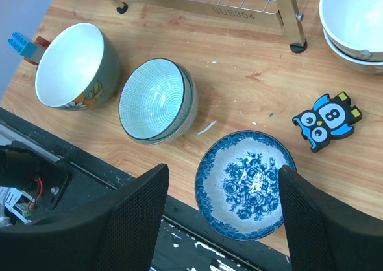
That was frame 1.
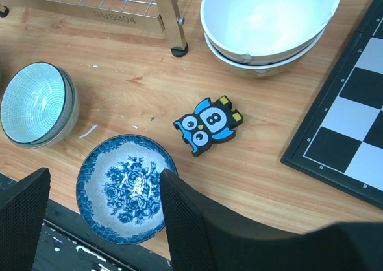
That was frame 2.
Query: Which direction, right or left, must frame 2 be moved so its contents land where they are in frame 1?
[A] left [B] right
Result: [B] right
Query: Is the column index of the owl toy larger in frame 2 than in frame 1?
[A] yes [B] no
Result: [B] no
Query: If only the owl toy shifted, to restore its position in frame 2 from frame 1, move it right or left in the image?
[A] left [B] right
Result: [A] left
